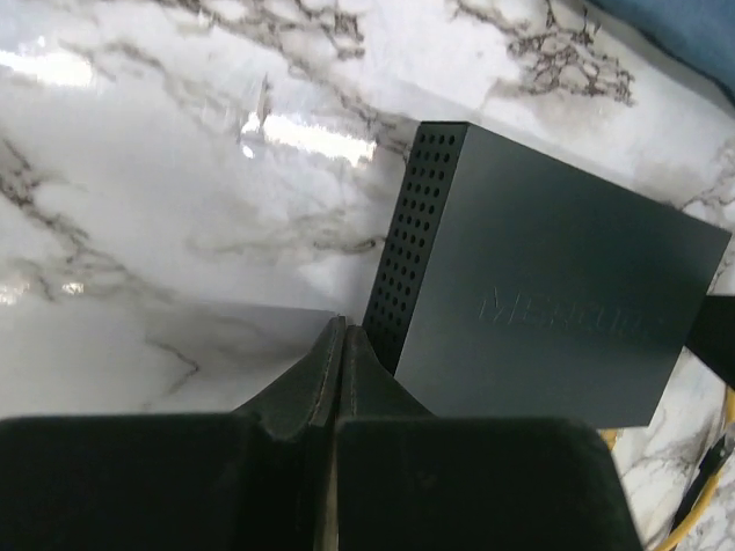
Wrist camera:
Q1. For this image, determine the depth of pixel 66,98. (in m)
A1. approximately 0.102 m

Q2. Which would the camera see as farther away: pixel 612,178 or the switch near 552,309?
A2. pixel 612,178

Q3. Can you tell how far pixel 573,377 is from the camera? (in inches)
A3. approximately 6.7 in

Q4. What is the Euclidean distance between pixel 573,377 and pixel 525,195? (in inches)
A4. approximately 3.2 in

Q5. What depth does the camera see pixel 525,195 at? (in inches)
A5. approximately 5.1 in

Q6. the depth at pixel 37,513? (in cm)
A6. approximately 3.0 cm

